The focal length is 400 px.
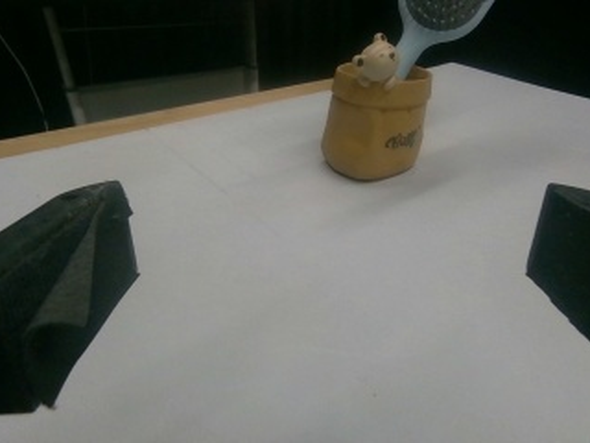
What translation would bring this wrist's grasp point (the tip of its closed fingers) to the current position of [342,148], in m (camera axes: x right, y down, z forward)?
(0.027, -0.052, 0.203)

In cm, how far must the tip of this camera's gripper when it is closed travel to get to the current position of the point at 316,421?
9.4

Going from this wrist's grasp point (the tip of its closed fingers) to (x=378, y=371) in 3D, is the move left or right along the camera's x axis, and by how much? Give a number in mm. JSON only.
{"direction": "right", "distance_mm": 27}

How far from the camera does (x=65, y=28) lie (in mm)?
1418

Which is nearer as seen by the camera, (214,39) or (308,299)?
(308,299)

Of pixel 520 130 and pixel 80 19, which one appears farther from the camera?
pixel 80 19

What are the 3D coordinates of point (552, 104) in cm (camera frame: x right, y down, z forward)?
(33.6, -15.3, 50.5)

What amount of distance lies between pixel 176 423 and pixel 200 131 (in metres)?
0.30

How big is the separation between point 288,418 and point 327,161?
0.720 feet

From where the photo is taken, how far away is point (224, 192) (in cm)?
29.9

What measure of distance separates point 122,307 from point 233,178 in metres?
0.14

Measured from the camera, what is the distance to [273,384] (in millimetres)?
167

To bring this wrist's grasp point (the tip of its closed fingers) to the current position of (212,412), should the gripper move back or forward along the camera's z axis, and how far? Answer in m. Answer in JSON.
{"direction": "forward", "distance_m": 0.049}

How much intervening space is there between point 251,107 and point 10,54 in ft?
4.32

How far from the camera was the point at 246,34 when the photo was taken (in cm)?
178.1

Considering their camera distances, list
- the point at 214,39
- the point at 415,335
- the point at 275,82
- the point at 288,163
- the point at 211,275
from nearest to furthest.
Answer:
the point at 415,335
the point at 211,275
the point at 288,163
the point at 214,39
the point at 275,82

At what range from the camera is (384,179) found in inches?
12.71

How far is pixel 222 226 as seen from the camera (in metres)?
0.26

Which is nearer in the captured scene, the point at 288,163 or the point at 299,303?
the point at 299,303

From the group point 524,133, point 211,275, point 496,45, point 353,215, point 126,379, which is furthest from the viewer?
point 496,45

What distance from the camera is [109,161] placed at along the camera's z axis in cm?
33.9

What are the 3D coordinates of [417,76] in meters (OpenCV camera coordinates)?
(0.100, -0.118, 0.321)

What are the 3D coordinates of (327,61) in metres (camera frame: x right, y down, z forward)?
(0.179, -0.872, 2.183)

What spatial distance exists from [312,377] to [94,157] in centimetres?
27.6

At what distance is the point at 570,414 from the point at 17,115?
173.6cm

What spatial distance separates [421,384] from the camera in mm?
167

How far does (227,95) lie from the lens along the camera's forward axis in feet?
6.12
